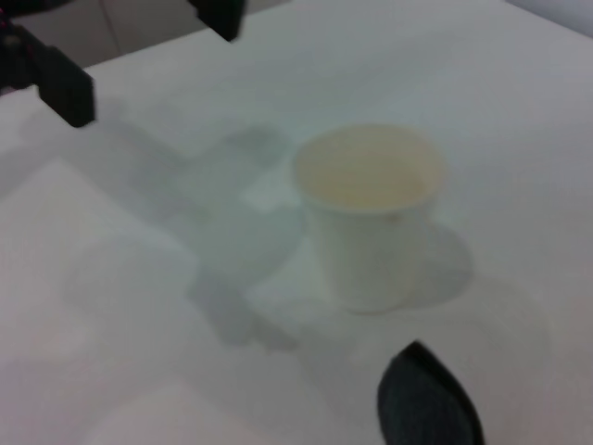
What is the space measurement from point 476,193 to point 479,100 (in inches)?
4.50

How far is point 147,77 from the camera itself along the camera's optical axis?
0.543 m

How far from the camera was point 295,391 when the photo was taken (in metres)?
0.283

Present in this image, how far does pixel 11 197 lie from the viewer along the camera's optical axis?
0.427m

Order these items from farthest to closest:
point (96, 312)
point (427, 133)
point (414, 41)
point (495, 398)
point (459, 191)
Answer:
point (414, 41)
point (427, 133)
point (459, 191)
point (96, 312)
point (495, 398)

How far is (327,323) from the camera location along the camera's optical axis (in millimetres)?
312

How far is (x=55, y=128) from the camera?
493 mm

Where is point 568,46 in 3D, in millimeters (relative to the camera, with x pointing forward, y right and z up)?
(500, 234, 156)

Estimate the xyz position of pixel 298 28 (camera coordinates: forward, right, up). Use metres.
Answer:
(0.588, -0.004, 0.204)

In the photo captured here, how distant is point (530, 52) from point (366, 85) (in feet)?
0.489

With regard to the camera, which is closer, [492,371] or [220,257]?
[492,371]

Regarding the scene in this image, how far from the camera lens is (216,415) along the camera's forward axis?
27.9cm

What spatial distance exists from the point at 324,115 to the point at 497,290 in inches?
8.45

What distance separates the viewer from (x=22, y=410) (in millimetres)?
293

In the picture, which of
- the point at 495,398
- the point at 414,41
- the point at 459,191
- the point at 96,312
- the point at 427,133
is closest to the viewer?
the point at 495,398

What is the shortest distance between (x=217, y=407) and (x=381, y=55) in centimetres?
36.8

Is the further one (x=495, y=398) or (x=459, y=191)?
(x=459, y=191)

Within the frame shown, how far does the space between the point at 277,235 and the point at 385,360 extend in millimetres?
115

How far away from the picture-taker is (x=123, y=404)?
0.948ft

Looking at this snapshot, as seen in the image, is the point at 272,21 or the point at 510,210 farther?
the point at 272,21

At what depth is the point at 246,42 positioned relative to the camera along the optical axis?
577 mm

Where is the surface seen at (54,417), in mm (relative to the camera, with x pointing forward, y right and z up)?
(288, -126, -98)

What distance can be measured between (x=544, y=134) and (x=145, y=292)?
11.83 inches
